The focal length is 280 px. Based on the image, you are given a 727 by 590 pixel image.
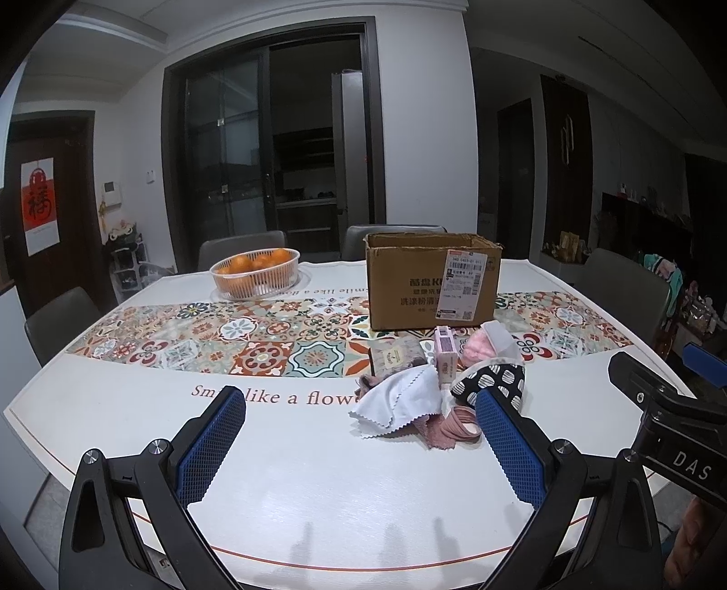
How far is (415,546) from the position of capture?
6.71 inches

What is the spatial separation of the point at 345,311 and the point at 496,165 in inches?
145.23

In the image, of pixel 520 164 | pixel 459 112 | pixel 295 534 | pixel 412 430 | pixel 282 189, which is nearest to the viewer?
pixel 295 534

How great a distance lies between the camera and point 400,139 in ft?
4.62

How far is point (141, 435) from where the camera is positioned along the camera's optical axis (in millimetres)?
263

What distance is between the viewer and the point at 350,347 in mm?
457

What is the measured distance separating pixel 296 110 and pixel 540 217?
3.22m

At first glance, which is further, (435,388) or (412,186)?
(412,186)

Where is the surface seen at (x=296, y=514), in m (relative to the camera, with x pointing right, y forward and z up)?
(-0.060, 0.203, -0.191)

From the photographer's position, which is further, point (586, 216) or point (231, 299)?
point (586, 216)

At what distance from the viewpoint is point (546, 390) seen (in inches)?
12.58

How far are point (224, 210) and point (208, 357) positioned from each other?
1652mm

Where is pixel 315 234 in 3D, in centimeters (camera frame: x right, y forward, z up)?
(-57.7, 348.7, 96.1)

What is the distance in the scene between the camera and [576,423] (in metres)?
0.26

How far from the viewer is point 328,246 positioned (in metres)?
3.53

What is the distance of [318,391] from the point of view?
36.2 cm

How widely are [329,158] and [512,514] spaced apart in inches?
151.50
